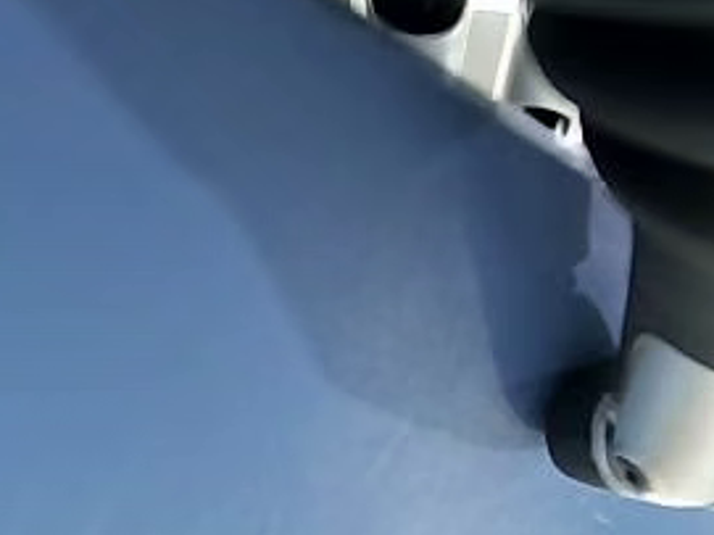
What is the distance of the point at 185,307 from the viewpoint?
81 mm

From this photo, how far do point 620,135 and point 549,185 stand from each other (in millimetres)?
28

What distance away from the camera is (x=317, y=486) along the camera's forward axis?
0.327 ft

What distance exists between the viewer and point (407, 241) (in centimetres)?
9.1

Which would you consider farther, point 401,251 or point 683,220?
point 401,251

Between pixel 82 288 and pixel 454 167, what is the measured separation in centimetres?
4.0

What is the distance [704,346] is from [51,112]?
0.207 ft

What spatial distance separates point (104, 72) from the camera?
0.07m

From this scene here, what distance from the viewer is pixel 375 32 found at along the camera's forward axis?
8.1cm

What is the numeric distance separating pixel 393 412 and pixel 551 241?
0.093ft

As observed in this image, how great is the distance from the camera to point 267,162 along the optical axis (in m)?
0.08

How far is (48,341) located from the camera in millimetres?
76

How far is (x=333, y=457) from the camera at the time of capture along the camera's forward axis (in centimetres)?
9.9

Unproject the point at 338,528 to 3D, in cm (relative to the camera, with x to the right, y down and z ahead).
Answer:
(-0.2, 3.4, 10.5)

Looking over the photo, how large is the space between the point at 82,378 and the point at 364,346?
0.03 metres

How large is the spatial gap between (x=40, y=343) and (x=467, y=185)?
47mm

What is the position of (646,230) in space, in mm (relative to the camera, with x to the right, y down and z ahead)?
(26, -3, 75)

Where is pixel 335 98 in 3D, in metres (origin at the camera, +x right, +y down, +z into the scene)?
(-0.002, -0.015, 0.080)

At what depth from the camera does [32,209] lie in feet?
0.23
